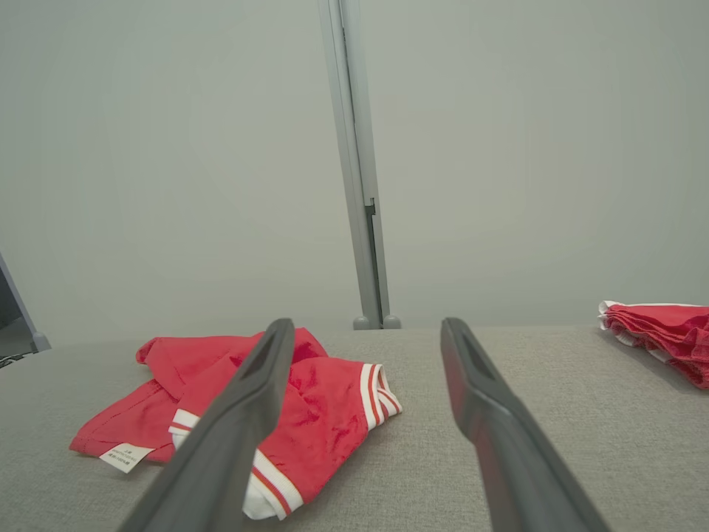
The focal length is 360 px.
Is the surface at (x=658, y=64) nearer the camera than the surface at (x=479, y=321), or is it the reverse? the surface at (x=658, y=64)
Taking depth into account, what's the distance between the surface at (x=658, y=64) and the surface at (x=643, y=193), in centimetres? 20.5cm
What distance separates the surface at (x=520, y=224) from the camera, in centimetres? 70.8cm
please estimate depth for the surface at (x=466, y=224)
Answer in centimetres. 73.3cm
